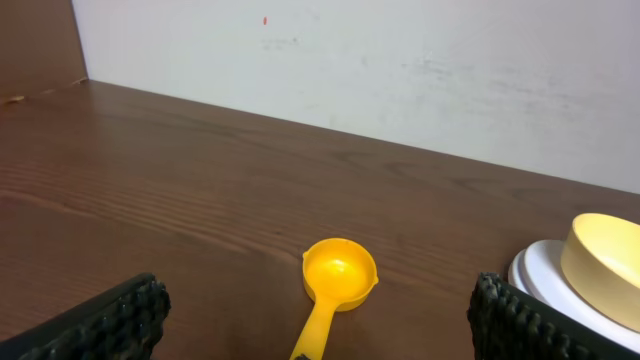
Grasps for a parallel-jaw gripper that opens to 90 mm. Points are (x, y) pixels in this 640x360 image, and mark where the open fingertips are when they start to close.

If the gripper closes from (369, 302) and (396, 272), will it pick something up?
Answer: No

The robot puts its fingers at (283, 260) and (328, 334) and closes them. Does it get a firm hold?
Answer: No

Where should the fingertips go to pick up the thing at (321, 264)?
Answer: [[305, 248], [386, 297]]

